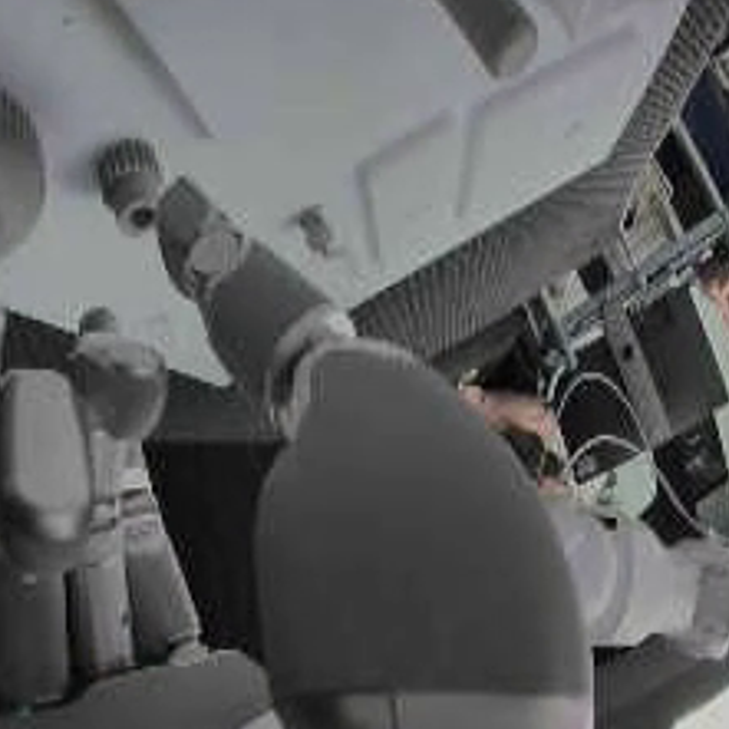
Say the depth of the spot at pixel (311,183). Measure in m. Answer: roughly 0.204 meters
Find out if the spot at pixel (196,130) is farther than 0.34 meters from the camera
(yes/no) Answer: no
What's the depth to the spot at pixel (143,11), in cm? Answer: roughly 8.4 centimeters
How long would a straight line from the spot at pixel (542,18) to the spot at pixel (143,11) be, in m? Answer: roughly 0.173 meters
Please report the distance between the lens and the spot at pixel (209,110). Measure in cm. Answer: roughly 12.2 centimeters
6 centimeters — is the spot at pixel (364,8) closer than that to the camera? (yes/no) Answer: no
